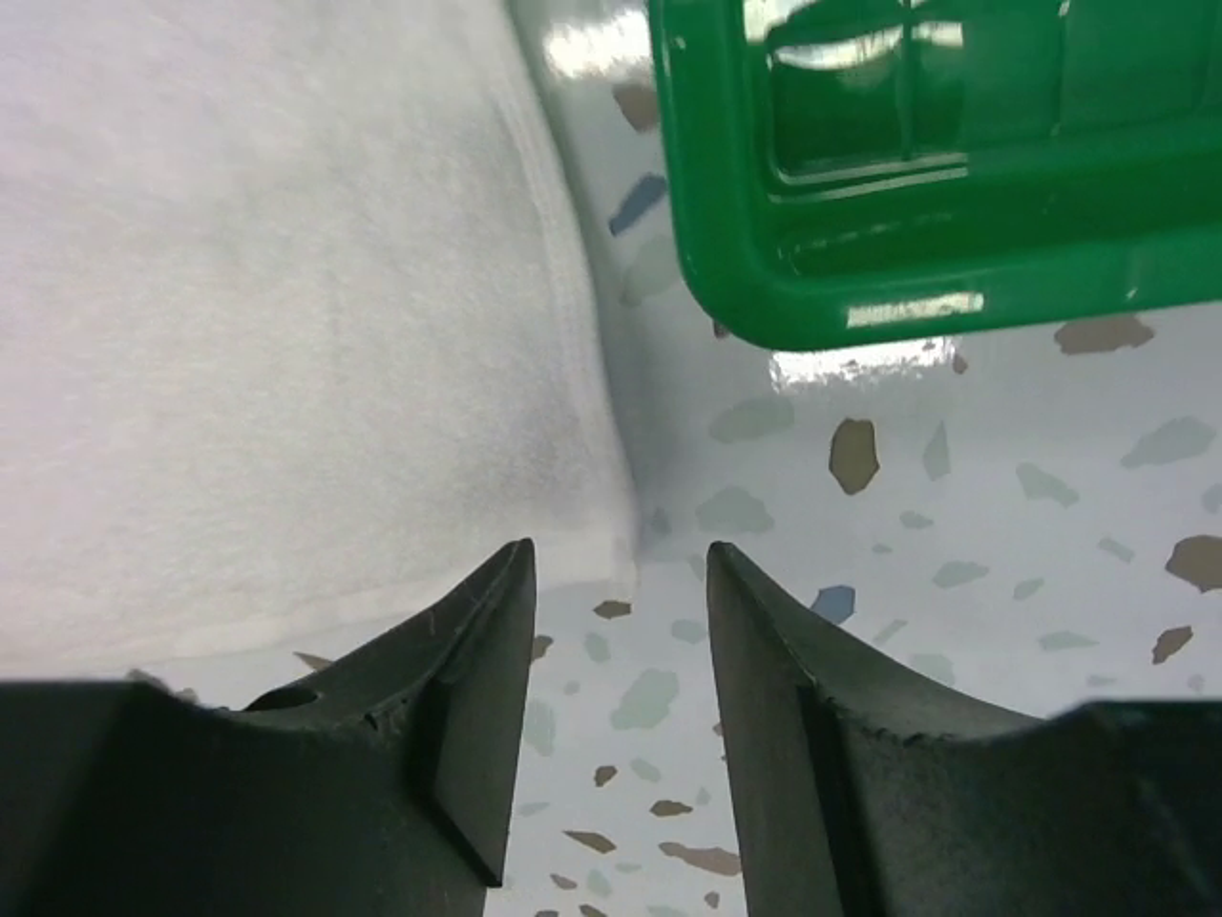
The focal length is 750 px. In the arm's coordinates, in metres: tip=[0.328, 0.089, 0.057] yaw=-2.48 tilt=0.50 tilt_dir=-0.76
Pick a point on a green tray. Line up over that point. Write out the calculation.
Green tray: pixel (898, 170)
Spot straight below the gripper: (636, 471)
Offset right in the picture ≈ 0.056 m
Offset up in the picture ≈ 0.072 m
Picture right, in the arm's axes = (cos(yaw), sin(yaw)) = (cos(-2.48), sin(-2.48)) = (-0.789, -0.614)
Picture up, in the arm's axes = (-sin(yaw), cos(yaw)) = (0.614, -0.789)
Move = offset right × picture right + offset up × picture up = 0.056 × (-0.789, -0.614) + 0.072 × (0.614, -0.789) = (0.000, -0.091) m
Target = tip + move = (0.328, 0.089) + (0.000, -0.091) = (0.328, -0.002) m
Distance to move = √(0.000² + (-0.091)²) = 0.091 m
Already lined up (within 0.02 m)? 0.091 ≥ 0.02, so no
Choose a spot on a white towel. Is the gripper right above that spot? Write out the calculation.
White towel: pixel (302, 363)
Spot straight below the gripper: (636, 471)
Offset right in the picture ≈ -0.083 m
Offset up in the picture ≈ 0.028 m
Picture right, in the arm's axes = (cos(yaw), sin(yaw)) = (cos(-2.48), sin(-2.48)) = (-0.789, -0.614)
Picture up, in the arm's axes = (-sin(yaw), cos(yaw)) = (0.614, -0.789)
Move = offset right × picture right + offset up × picture up = -0.083 × (-0.789, -0.614) + 0.028 × (0.614, -0.789) = (0.083, 0.029) m
Target = tip + move = (0.328, 0.089) + (0.083, 0.029) = (0.411, 0.118) m
Distance to move = √(0.083² + 0.029²) = 0.088 m
Lined up (within 0.02 m)? 0.088 ≥ 0.02, so no
